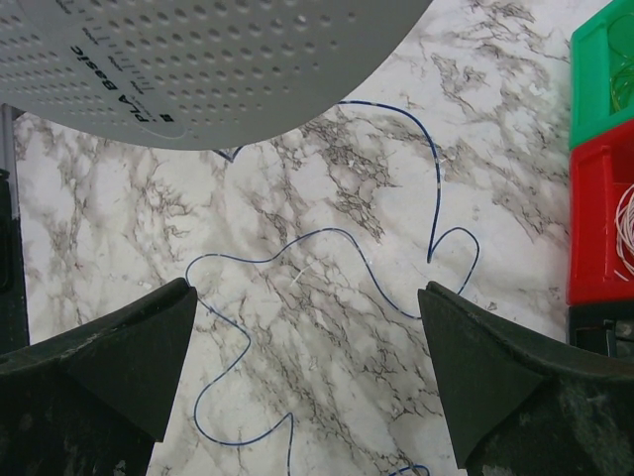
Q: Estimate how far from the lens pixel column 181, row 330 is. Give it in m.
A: approximately 0.140m
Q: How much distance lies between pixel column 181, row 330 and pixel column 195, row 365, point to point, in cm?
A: approximately 23.2cm
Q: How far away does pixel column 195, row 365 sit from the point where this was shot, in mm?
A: approximately 349mm
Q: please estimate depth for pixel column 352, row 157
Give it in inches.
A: approximately 15.3in
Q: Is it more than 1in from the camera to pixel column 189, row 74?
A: yes
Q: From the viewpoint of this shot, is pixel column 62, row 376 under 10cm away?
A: yes
